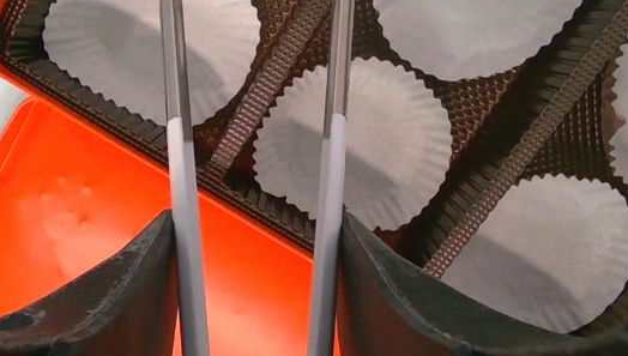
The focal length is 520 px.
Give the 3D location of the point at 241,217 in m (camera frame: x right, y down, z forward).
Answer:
(-0.030, 0.016, 0.210)

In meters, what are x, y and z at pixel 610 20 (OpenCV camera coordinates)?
(0.115, -0.062, 0.211)

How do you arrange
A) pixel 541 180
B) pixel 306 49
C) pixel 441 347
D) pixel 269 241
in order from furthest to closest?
pixel 269 241 > pixel 541 180 > pixel 306 49 > pixel 441 347

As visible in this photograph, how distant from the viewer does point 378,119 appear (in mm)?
248

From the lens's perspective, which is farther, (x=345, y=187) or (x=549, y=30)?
(x=345, y=187)

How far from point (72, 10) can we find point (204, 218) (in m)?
0.119

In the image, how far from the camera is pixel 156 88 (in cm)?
24.0

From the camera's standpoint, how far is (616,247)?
0.869 feet

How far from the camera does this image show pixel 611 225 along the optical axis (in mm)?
262

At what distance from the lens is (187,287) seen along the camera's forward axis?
0.416ft

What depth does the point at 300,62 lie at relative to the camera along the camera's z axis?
0.735 ft

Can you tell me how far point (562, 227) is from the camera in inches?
10.61

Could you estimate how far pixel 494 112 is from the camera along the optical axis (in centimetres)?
24.7

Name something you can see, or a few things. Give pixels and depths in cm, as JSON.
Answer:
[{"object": "white liner", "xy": [151, 11], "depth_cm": 23.4}, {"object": "box", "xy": [8, 54], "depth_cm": 19.7}]

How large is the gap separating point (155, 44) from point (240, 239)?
10.8cm

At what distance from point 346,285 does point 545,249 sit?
0.625 ft

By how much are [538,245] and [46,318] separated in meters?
0.254

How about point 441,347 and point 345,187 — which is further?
point 345,187
